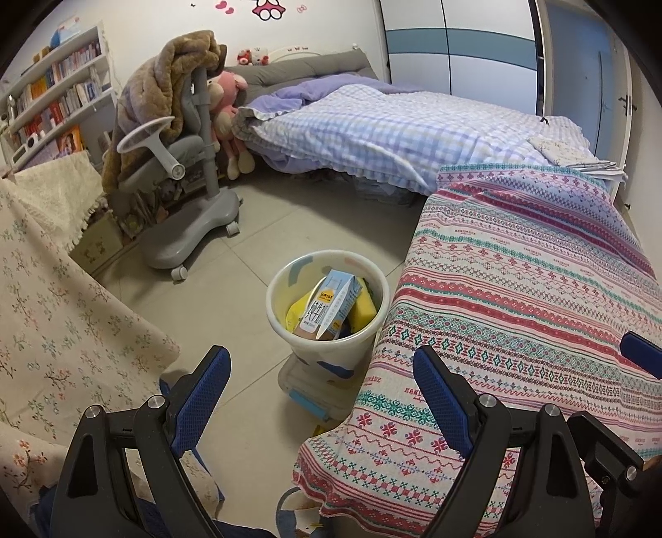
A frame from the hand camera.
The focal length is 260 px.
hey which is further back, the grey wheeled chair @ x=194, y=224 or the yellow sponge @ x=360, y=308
the grey wheeled chair
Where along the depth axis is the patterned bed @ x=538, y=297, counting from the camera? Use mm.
about 254 mm
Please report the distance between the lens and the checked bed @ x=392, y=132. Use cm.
about 60.0 cm
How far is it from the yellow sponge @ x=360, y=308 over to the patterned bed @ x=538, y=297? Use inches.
about 10.2 in
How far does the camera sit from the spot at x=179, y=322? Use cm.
about 70.4 cm
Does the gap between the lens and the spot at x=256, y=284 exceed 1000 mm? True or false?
false
